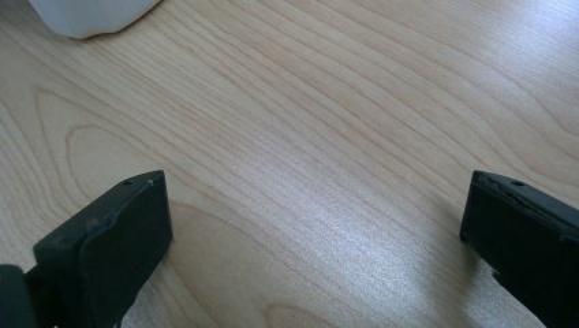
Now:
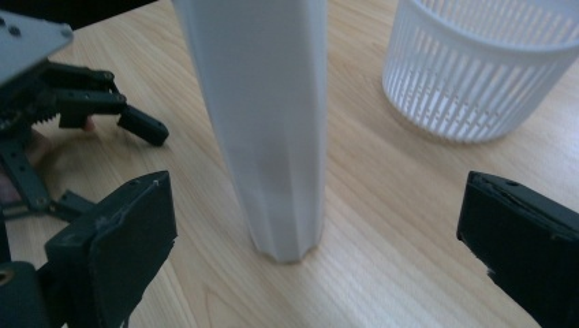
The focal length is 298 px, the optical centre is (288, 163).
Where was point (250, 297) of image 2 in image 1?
[105, 89]
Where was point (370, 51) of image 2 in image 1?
out of view
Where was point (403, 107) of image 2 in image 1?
out of view
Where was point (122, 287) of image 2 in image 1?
on the gripper
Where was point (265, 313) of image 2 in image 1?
[128, 103]
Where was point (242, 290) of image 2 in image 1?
[93, 83]
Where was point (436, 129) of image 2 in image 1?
out of view
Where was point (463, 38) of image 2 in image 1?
out of view
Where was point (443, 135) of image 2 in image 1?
out of view
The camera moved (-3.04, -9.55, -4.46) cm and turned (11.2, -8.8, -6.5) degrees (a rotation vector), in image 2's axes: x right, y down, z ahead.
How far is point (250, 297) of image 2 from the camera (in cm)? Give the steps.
Match in image 1: (105, 89)
Lens distortion: small
Without the rotation = (105, 89) rotated by (-11.2, 8.8, 6.5) degrees = (173, 136)
Shift in y = 136 - 297 = -161 px
Pixels from centre = 136 - 163 = -27 px
Depth = (focal length * move down - pixels from centre * move ahead) / shift = (298 * (-9.55) - (-27) * (-4.46)) / (-161) = (-2845.9 - 120.42) / (-161) = -2966.32 / (-161) = 18.4 cm
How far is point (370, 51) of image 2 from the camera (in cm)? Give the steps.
Match in image 1: out of view, so can't triangulate
Depth by eye ~ 33.7 cm
